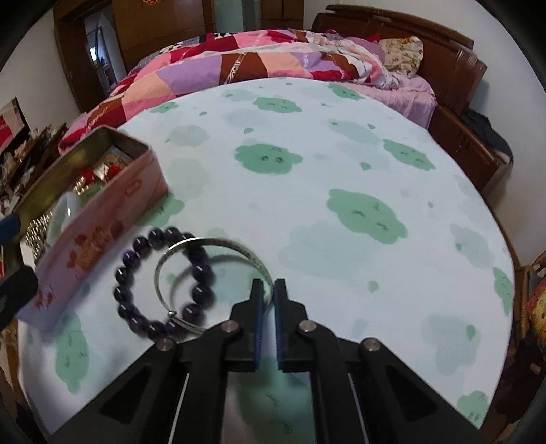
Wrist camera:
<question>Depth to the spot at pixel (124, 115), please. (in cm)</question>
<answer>About 52.4 cm.</answer>
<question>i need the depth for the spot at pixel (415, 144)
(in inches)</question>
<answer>About 7.7 in.</answer>
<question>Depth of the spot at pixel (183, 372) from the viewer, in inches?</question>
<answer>About 2.4 in.</answer>
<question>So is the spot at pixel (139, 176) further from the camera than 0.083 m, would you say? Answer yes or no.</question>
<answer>Yes.</answer>
